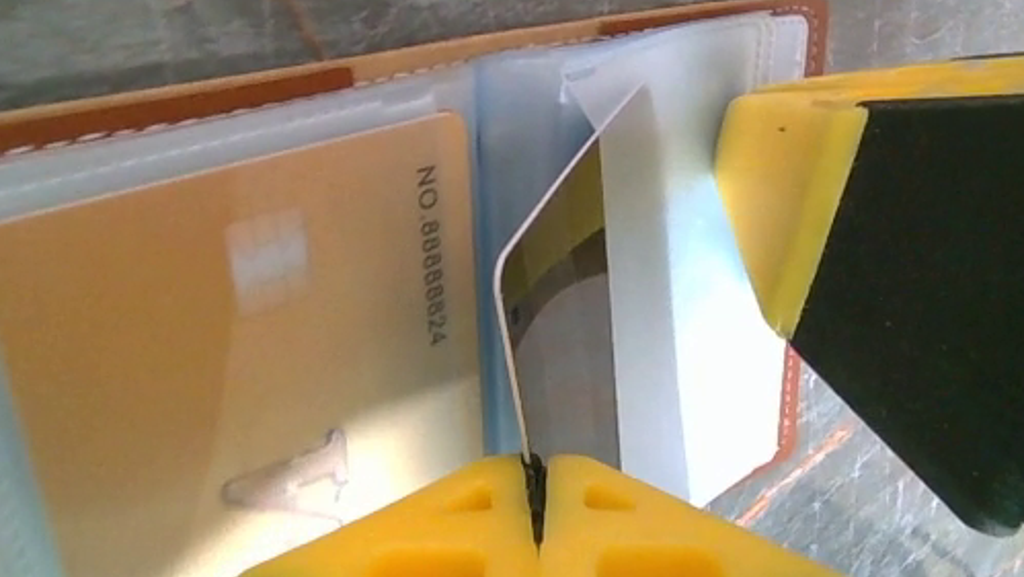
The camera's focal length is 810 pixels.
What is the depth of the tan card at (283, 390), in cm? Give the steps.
Real span ≈ 5.6 cm
Edges: (34, 465), (474, 334)
Span in the image = √((474 - 34)² + (465 - 334)²) = 459 px
Depth = focal length × real span / span in the image = 810 × 5.6 / 459 = 9.9 cm
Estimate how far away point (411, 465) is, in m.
0.12
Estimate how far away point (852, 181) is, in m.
0.10
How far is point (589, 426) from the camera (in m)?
0.14
